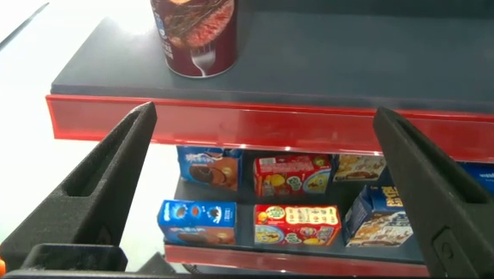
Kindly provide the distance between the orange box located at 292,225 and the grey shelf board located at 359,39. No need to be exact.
~32 centimeters.
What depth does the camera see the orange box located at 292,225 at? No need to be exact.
~47 centimeters.
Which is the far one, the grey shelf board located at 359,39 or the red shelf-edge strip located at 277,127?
The grey shelf board.
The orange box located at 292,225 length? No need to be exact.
~15 centimeters.
